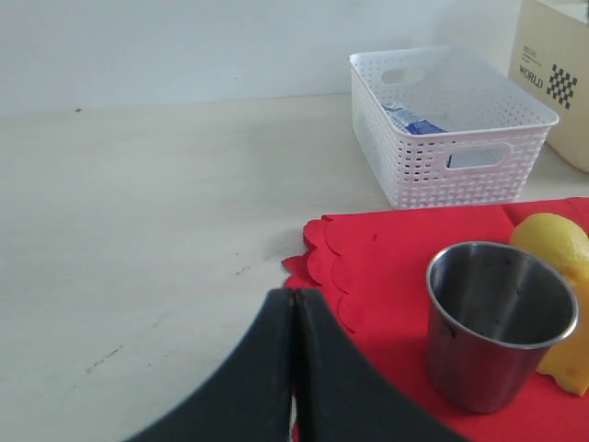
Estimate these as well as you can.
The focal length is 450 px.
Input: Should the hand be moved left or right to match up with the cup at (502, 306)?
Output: right
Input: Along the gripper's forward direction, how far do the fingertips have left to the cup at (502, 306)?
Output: about 146 millimeters
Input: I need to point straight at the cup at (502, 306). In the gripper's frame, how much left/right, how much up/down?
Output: 130 millimeters to the right and 92 millimeters down
